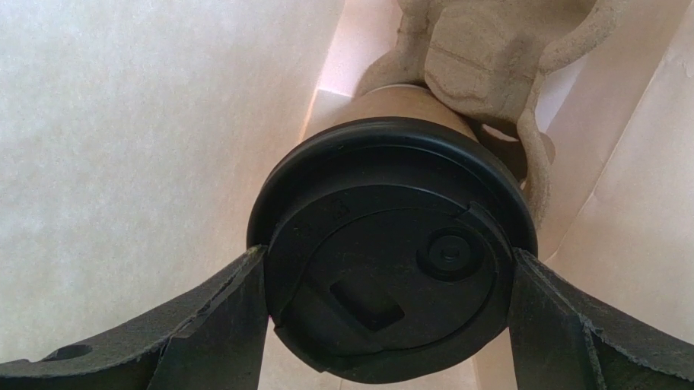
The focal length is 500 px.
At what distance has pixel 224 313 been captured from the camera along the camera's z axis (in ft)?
0.348

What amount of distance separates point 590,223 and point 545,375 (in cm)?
13.2

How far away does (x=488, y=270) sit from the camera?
0.131 metres

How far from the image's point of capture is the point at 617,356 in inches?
2.86

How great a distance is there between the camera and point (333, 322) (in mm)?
141

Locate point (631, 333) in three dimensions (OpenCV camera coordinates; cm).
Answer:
(5.0, 2.4, 8.1)

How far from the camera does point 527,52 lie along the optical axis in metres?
0.157

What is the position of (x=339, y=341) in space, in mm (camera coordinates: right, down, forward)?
(-2, 42, 143)

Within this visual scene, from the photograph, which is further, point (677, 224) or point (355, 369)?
point (677, 224)

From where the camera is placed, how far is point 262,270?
0.451 ft

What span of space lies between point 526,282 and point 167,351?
86 mm

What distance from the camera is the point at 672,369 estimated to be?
6.2cm

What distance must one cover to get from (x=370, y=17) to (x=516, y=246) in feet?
0.582

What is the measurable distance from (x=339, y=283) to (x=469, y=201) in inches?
1.68

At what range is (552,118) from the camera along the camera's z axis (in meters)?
0.221

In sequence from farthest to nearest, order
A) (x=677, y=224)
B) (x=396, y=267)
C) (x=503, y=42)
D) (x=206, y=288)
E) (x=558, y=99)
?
(x=558, y=99), (x=677, y=224), (x=503, y=42), (x=396, y=267), (x=206, y=288)

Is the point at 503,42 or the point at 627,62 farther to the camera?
the point at 627,62
